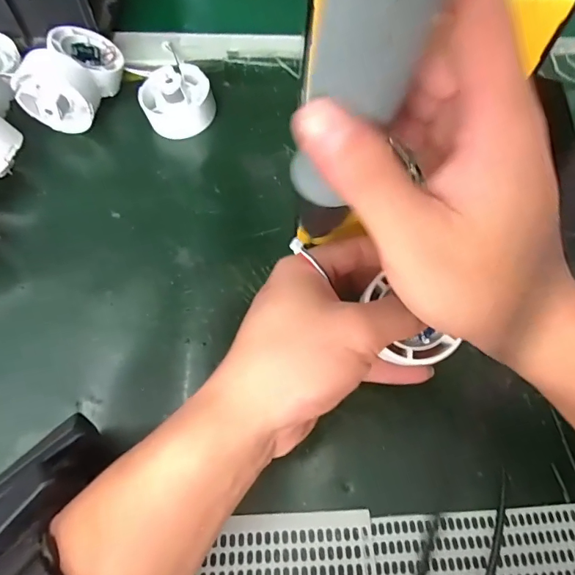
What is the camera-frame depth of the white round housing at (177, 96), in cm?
33.7
